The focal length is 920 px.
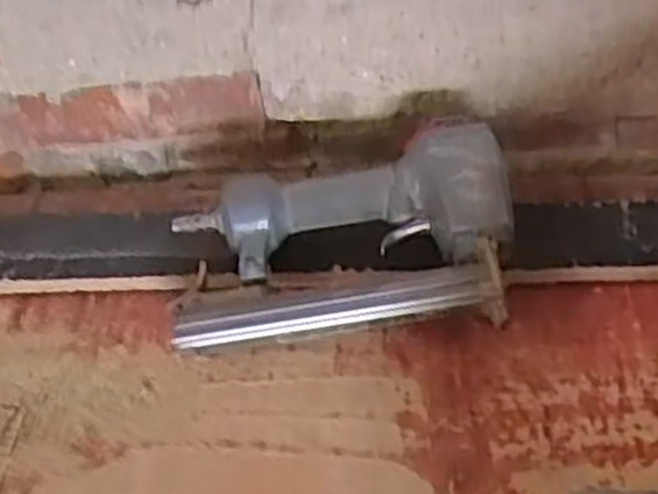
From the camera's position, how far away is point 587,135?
0.750 metres

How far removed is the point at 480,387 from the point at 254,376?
0.147 meters

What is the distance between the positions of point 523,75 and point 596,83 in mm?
59

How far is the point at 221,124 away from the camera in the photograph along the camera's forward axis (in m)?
0.749

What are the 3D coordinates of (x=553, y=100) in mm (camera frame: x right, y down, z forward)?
(179, -116, 728)

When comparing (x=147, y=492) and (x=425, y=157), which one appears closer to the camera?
(x=147, y=492)

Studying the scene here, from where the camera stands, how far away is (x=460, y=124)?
25.74 inches

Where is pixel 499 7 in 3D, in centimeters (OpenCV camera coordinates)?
(12.3, -17.3, 66.2)

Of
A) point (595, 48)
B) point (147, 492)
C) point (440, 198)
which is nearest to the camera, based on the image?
point (147, 492)

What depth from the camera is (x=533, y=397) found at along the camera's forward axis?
22.73 inches

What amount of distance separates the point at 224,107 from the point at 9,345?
9.73 inches

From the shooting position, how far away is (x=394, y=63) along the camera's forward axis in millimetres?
693

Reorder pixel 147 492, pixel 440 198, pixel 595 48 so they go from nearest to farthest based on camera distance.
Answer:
pixel 147 492, pixel 440 198, pixel 595 48

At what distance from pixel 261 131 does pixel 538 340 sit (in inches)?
11.45

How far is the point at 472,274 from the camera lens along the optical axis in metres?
0.590

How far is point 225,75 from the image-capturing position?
2.331 feet

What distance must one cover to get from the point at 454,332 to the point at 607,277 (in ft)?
0.380

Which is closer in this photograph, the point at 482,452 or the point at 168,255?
the point at 482,452

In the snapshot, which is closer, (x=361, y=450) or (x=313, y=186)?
(x=361, y=450)

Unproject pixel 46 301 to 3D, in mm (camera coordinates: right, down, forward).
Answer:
(-205, 39, 664)

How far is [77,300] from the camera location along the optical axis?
2.169 ft

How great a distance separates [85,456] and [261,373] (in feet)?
0.399

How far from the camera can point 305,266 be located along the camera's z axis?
0.654 m
